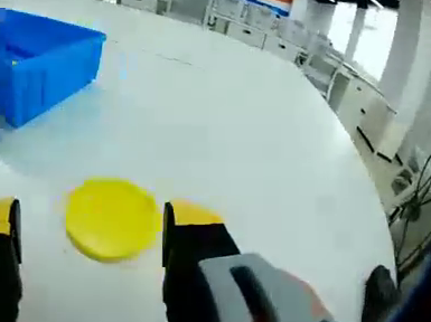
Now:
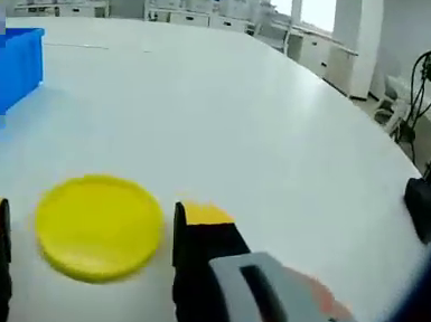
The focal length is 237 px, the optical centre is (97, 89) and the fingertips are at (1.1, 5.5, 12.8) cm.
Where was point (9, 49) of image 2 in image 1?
[71, 51]
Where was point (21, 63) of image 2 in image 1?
[80, 64]
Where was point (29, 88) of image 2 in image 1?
[83, 84]
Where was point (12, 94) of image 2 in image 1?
[67, 89]
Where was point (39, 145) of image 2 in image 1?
[82, 142]
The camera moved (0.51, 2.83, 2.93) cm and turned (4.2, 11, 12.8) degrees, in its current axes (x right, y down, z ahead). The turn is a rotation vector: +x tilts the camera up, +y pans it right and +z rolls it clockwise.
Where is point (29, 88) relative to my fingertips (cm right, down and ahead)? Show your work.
In image 1: (83, 84)
Lens distortion: small
With the camera's turn undone = (83, 84) rotated by (-4.2, -11, -12.8) degrees = (38, 110)
Shift in y = 110 - 88 = 22 px
Pixels from centre = 110 - 89 = 21 px
Depth = (focal length × move down - pixels from centre × move ahead) / shift = (237 × 2.83 - 21 × 2.93) / 22 = (670.71 - 61.53) / 22 = 609.18 / 22 = 27.7 cm
Right of the camera ≈ -8.2 cm
Down from the camera ≈ 0.0 cm
From the fingertips = (right, down, depth) - fingertips = (-8.2, 0.0, 27.7) - (1.1, 5.5, 12.8) = (-9.3, -5.5, 14.9) cm
Between the fingers? no
